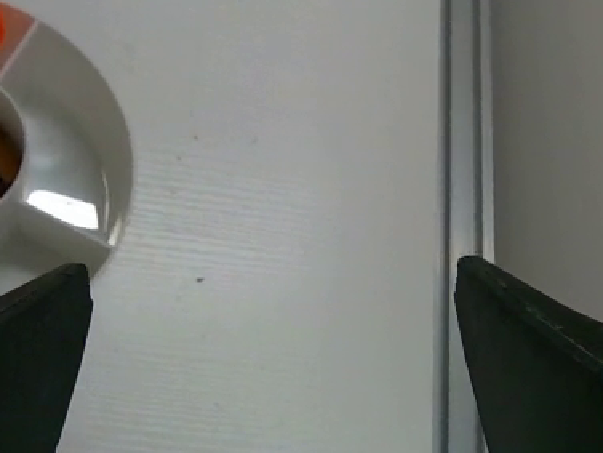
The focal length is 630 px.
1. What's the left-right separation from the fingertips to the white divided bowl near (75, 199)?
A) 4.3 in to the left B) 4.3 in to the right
A
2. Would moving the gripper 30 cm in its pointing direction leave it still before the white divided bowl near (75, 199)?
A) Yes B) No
B
